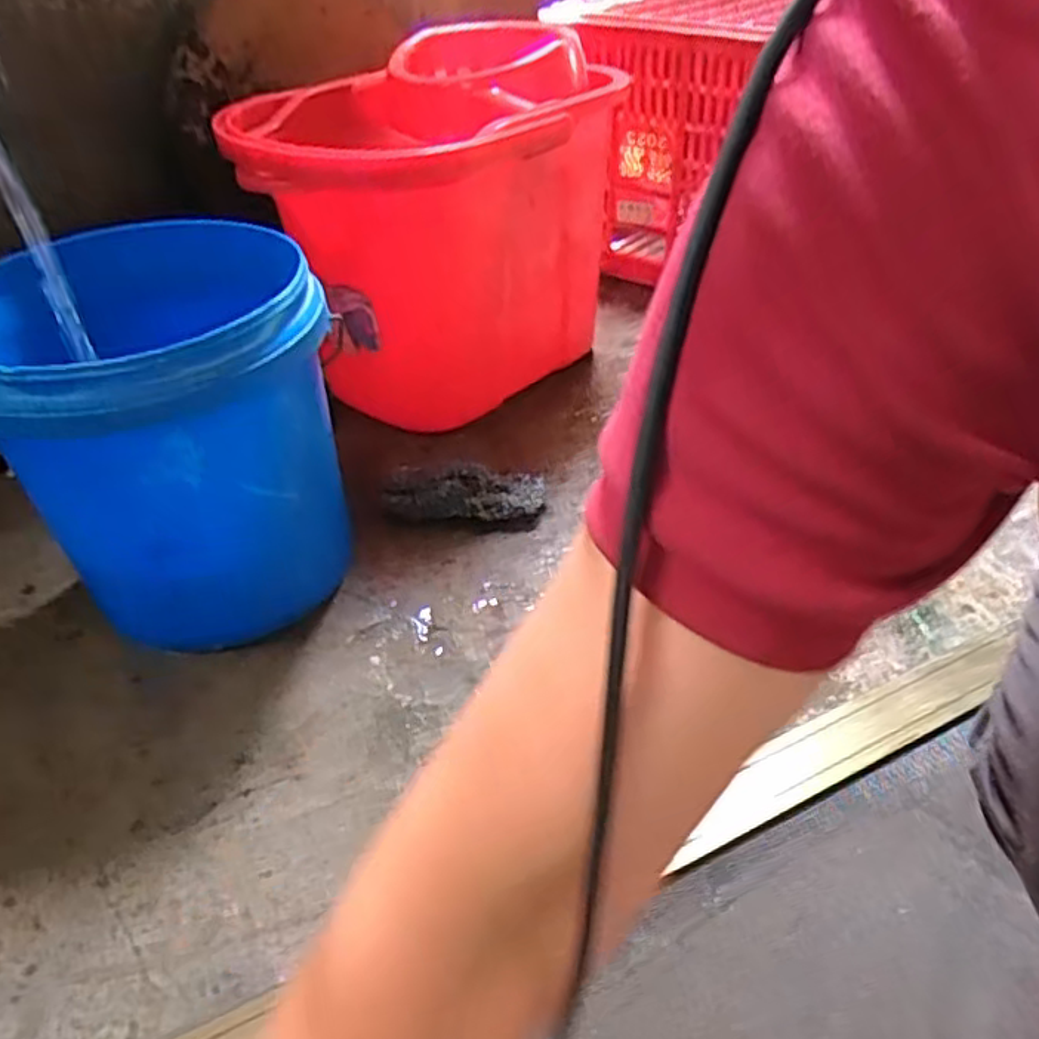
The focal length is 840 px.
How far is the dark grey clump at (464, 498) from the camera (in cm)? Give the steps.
Edge pixels: (382, 489), (547, 504)
Physical size ~ 16.2 cm
Size in pixels = sqrt((547 - 382)**2 + (504 - 489)**2) = 166 px
Depth = focal length * physical size / size in pixels = 840 * 16.2 / 166 = 82.0 cm
